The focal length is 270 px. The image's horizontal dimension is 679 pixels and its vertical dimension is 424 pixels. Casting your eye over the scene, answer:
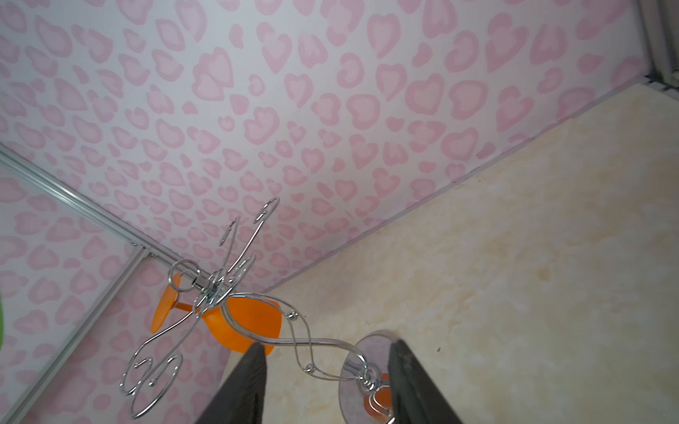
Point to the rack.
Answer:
[233, 294]

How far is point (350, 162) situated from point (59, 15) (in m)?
0.647

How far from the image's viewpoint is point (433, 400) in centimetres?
7.0

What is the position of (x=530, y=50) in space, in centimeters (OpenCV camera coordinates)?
(31.9, -25.6, 46.5)

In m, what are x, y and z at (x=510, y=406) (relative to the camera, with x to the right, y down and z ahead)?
(0.199, 0.213, 0.334)

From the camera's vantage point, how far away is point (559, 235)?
40.2cm

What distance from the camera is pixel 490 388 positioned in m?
0.356

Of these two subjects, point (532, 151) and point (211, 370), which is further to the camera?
point (211, 370)

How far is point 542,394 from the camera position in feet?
1.053

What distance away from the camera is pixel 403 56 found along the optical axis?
0.486 meters

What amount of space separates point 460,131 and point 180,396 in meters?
1.004

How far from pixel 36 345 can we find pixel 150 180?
441 mm

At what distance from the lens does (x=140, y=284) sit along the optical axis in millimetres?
819

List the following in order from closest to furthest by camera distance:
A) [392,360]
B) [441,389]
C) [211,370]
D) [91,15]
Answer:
[392,360], [441,389], [91,15], [211,370]

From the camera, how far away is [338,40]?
47.7cm

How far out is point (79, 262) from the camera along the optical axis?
722 millimetres

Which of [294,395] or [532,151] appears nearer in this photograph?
[532,151]

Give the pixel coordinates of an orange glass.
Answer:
(245, 323)

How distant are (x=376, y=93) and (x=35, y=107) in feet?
2.688
